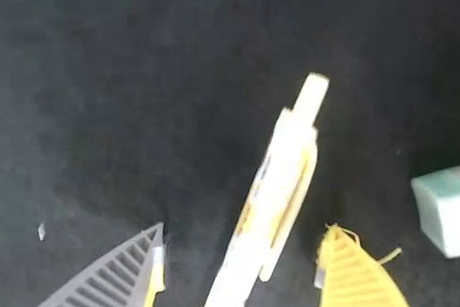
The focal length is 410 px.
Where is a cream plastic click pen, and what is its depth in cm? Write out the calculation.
Position in the image: (273, 206)
Endpoints: (237, 222), (285, 241)
Apparent span = √((285 - 237)² + (241 - 222)²) = 52 px
Physical span ≈ 1.6 cm
Depth = focal length · physical span / apparent span = 410 · 1.6 / 52 = 12.6 cm
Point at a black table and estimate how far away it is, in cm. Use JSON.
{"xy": [45, 78], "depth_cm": 12.2}
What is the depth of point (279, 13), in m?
0.11
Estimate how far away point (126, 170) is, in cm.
12.7
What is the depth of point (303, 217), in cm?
12.6
